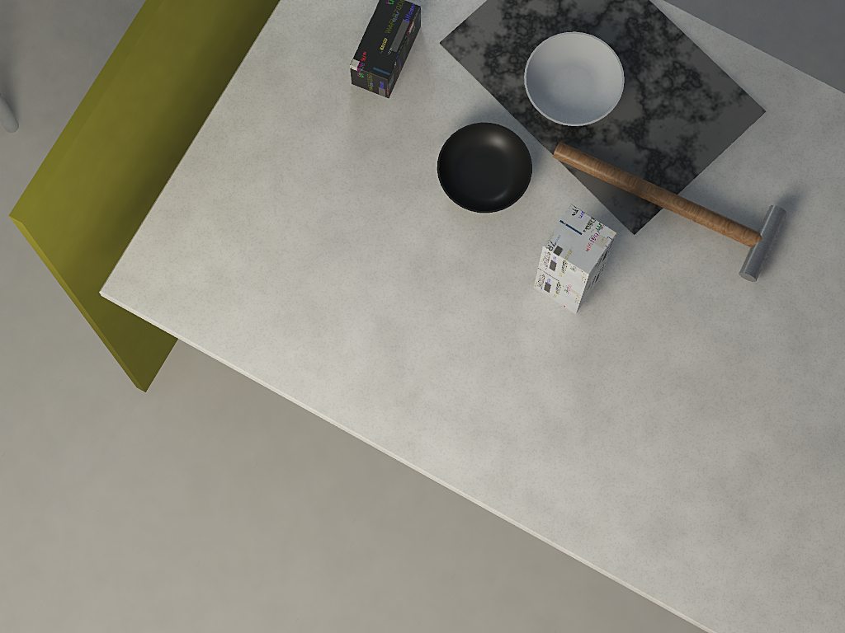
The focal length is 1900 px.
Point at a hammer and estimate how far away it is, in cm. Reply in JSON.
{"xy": [686, 208], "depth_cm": 268.7}
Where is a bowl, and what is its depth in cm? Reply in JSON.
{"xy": [573, 78], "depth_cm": 275.5}
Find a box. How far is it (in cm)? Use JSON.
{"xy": [385, 46], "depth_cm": 269.3}
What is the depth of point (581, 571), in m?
3.408
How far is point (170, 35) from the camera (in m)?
2.581
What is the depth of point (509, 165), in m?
2.726
